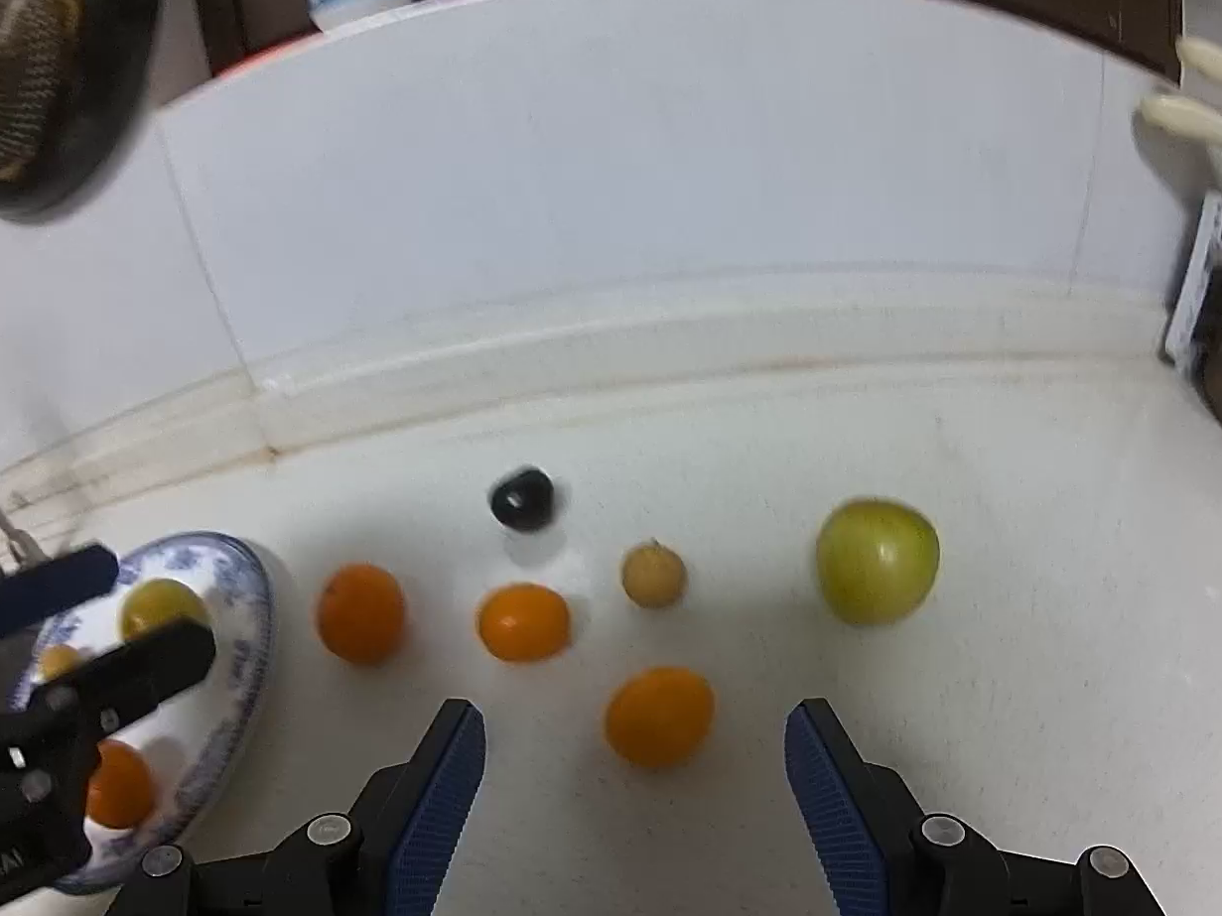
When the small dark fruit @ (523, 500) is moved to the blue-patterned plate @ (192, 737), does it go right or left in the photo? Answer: left
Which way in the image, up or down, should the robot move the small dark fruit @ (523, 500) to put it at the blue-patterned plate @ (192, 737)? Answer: down
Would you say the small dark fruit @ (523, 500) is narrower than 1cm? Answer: no
